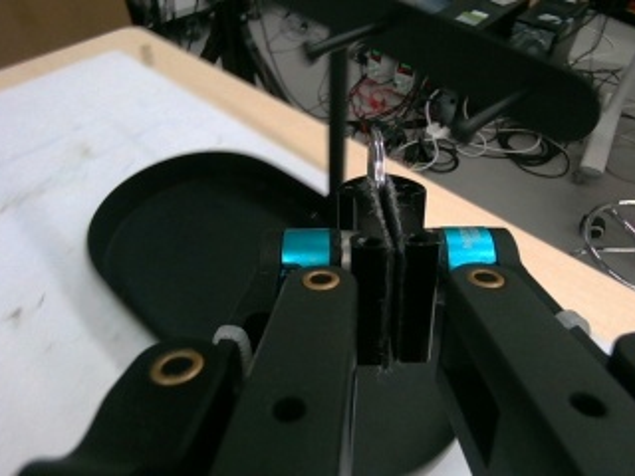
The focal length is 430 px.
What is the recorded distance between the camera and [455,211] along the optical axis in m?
0.380

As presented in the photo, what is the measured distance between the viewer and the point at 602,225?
1.188 m

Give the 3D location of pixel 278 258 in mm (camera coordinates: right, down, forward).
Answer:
(-8, 4, 89)

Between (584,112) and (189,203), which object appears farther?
(189,203)

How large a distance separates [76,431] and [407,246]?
0.816 feet

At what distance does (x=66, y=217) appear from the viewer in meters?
0.362

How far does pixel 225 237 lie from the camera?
0.343 meters

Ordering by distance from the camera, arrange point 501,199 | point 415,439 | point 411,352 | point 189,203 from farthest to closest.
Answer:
point 501,199, point 189,203, point 415,439, point 411,352

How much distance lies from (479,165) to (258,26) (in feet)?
4.852

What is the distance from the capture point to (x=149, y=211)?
1.187 feet

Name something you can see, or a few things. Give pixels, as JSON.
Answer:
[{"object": "thin metal ring", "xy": [378, 157]}]

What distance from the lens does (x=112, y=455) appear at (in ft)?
0.157

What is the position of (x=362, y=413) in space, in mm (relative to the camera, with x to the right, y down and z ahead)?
(26, 103, 251)

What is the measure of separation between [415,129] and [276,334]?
1.612 meters

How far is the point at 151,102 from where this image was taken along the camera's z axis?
1.565 feet

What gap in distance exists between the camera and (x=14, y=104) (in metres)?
0.478

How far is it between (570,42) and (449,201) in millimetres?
1487

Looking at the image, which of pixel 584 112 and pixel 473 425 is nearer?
pixel 473 425
